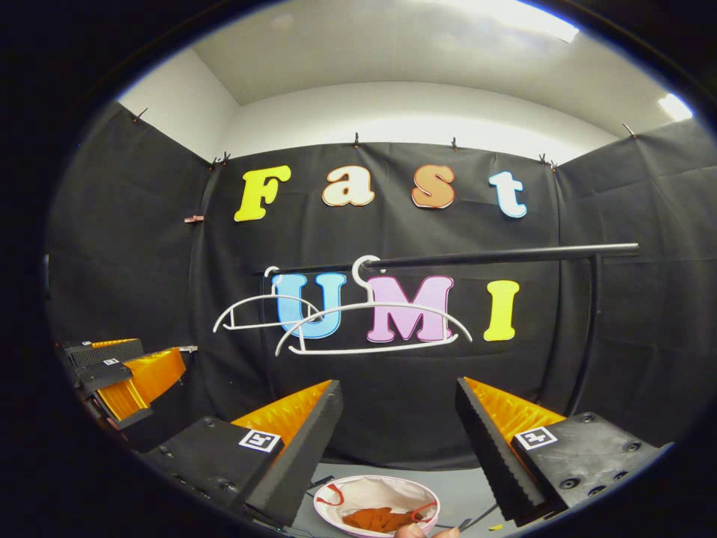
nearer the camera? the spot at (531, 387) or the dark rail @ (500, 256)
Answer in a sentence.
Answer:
Between the spot at (531, 387) and the dark rail @ (500, 256), the one more in the foreground is the dark rail @ (500, 256).
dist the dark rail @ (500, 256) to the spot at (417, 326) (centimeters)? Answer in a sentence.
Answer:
From the dark rail @ (500, 256) to the spot at (417, 326) it is 72.6 centimeters.
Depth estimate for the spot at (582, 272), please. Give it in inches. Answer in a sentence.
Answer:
Relative to the camera, the spot at (582, 272) sits at a depth of 30.6 inches.
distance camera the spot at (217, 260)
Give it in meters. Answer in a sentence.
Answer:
The spot at (217, 260) lies at roughly 1.027 meters from the camera.
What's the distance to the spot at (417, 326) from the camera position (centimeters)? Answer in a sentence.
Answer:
The range from the camera to the spot at (417, 326) is 93.2 centimeters.
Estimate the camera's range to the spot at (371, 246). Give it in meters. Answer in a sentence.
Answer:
In this image, the depth of the spot at (371, 246) is roughly 1.011 meters.
